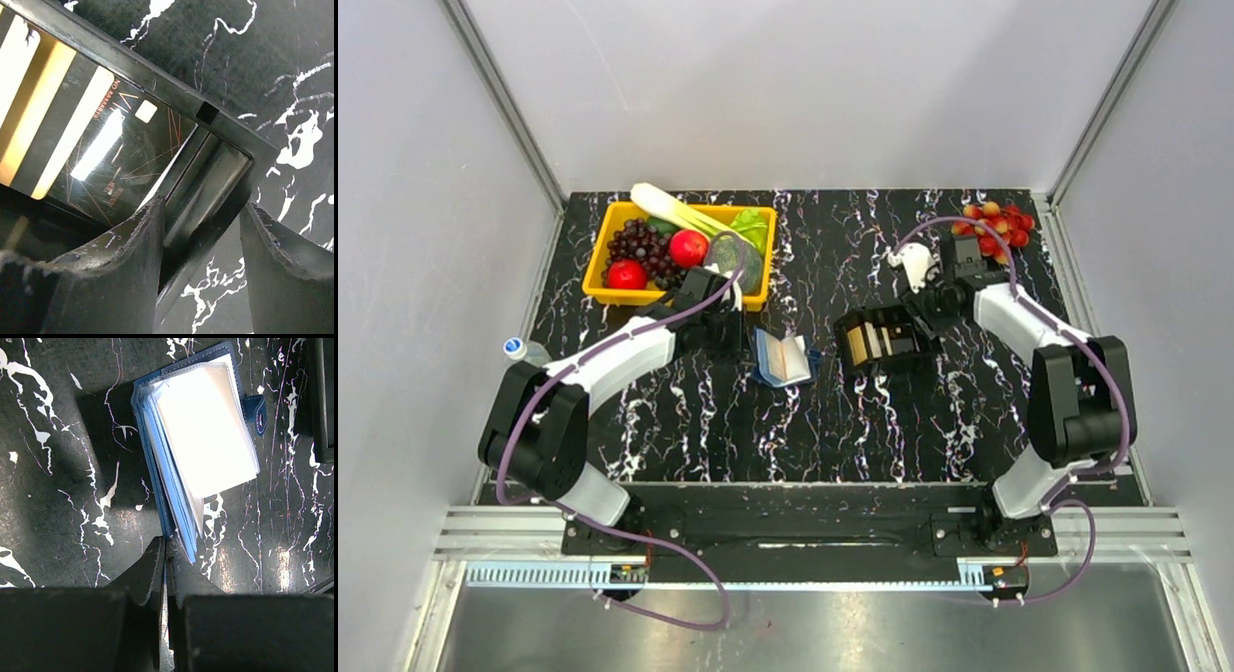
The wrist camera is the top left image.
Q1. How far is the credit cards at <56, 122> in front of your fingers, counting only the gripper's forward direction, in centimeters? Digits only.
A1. 4.8

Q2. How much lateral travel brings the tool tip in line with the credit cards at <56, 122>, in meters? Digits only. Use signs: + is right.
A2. -0.084

